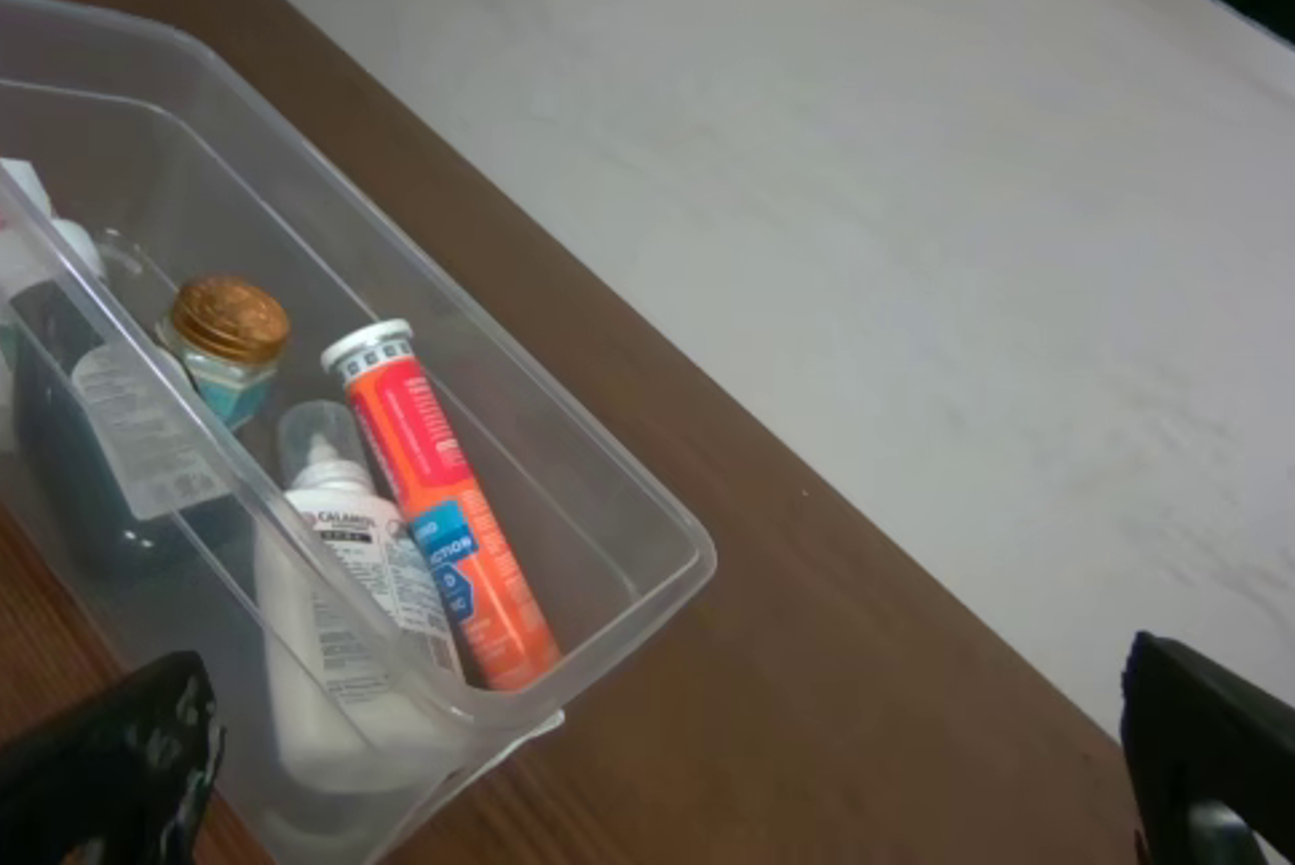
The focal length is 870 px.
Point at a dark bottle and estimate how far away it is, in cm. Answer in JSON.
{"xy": [113, 459], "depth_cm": 25.1}
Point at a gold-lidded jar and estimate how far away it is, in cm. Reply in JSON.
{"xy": [226, 320], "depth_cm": 31.6}
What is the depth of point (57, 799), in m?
0.07
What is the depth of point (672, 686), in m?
0.38
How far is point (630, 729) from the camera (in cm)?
34.2
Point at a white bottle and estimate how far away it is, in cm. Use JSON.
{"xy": [405, 753], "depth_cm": 22.4}
